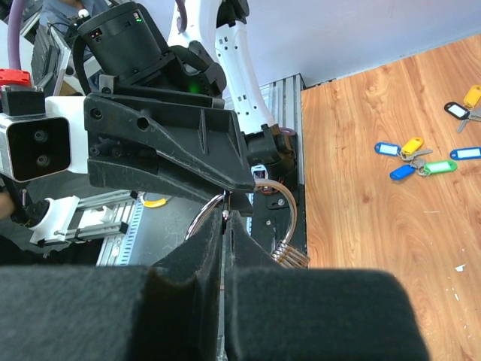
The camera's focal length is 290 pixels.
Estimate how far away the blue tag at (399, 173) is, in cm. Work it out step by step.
True span: about 4.4 cm
Opposite edges: (390, 178), (413, 167)
Span in the image = sqrt((413 - 390)^2 + (178 - 167)^2) = 25 px
Distance = focal length * true span / span in the image = 290 * 4.4 / 25 = 51.0 cm
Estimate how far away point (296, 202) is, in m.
0.604
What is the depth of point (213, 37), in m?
0.403
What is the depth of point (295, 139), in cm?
69.4
